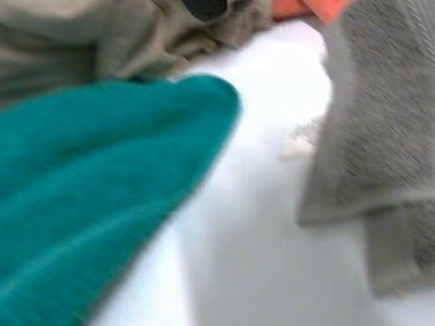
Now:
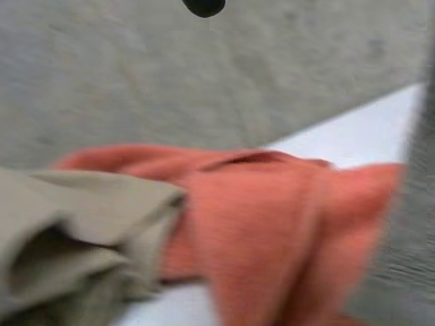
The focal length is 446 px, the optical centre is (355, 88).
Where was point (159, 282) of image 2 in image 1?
[272, 19]
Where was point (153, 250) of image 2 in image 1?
out of view
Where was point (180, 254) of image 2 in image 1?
[285, 1]
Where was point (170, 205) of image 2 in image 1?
out of view
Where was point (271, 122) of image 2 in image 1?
out of view
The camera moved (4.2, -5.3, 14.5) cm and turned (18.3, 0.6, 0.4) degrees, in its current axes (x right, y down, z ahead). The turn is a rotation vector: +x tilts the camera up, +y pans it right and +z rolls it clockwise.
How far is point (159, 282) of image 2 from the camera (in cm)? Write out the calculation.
Same point in image 1: (272, 19)
Lens distortion: small
Corrected for the turn = (272, 19) rotated by (-18.3, -0.6, -0.4) degrees = (267, 163)
Parallax in y = 163 − 282 = -119 px
Pixels from centre = 163 − 88 = 75 px
Depth = (focal length × move down − pixels from centre × move ahead) ÷ parallax = (446 × (-5.3) − 75 × 14.5) ÷ (-119) = (-2363.8 − 1087.5) ÷ (-119) = -3451.3 ÷ (-119) = 29.0 cm
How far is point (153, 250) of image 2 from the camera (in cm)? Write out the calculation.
Same point in image 1: out of view, so can't triangulate
Depth ≈ 28.0 cm
